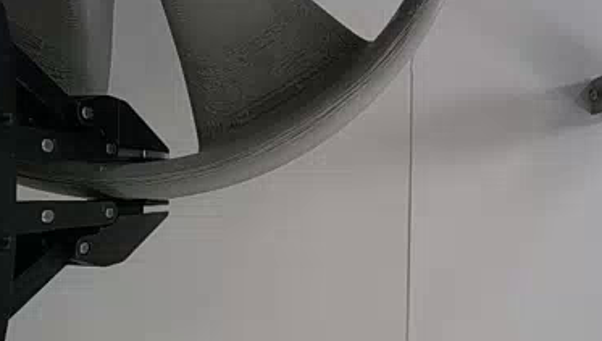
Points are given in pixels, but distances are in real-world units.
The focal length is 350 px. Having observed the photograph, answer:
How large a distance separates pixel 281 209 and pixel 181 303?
14.7cm

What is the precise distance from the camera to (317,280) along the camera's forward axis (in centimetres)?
35.9

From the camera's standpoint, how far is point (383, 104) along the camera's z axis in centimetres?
36.7

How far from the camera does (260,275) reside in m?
0.365

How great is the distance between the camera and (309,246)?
0.363 metres

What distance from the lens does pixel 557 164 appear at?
34.8cm

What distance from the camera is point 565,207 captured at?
345 mm

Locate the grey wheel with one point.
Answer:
(276, 149)

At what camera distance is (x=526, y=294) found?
342 mm

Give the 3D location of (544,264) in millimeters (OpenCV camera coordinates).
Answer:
(248, 95, 343)

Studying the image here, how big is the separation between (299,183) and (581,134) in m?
0.295

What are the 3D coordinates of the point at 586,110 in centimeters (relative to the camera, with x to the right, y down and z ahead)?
(29.4, -6.2, 35.0)

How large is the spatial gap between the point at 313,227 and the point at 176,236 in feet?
0.486

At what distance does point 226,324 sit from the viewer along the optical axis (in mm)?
364

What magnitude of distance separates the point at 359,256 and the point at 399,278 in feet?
0.154
